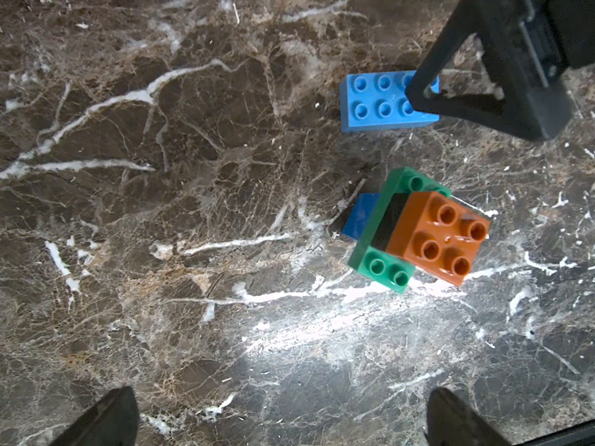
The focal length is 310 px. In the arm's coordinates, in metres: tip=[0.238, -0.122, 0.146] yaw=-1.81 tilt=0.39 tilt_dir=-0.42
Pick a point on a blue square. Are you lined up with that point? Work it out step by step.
Blue square: at (374, 104)
Where the gripper would land: (265, 286)
Offset right in the image ≈ 0.075 m
Offset up in the image ≈ 0.122 m
Image right, in the arm's axes = (cos(yaw), sin(yaw)) = (cos(-1.81), sin(-1.81)) = (-0.237, -0.972)
Image up, in the arm's axes = (-sin(yaw), cos(yaw)) = (0.972, -0.237)
Move = offset right × image right + offset up × image up = 0.075 × (-0.237, -0.972) + 0.122 × (0.972, -0.237) = (0.101, -0.102) m
Goal = tip + move = (0.238, -0.122) + (0.101, -0.102) = (0.339, -0.224) m
Length of the move = √(0.101² + (-0.102)²) = 0.144 m
Lined up (within 0.02 m)? 0.144 ≥ 0.02, so no
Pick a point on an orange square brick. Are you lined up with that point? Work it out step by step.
Orange square brick: at (438, 235)
Where the gripper would land: (265, 286)
Offset right in the image ≈ 0.076 m
Offset up in the image ≈ 0.045 m
Image right, in the arm's axes = (cos(yaw), sin(yaw)) = (cos(-1.81), sin(-1.81)) = (-0.237, -0.972)
Image up, in the arm's axes = (-sin(yaw), cos(yaw)) = (0.972, -0.237)
Move = offset right × image right + offset up × image up = 0.076 × (-0.237, -0.972) + 0.045 × (0.972, -0.237) = (0.026, -0.085) m
Goal = tip + move = (0.238, -0.122) + (0.026, -0.085) = (0.264, -0.207) m
Length of the move = √(0.026² + (-0.085)²) = 0.089 m
Lined up (within 0.02 m)? 0.089 ≥ 0.02, so no
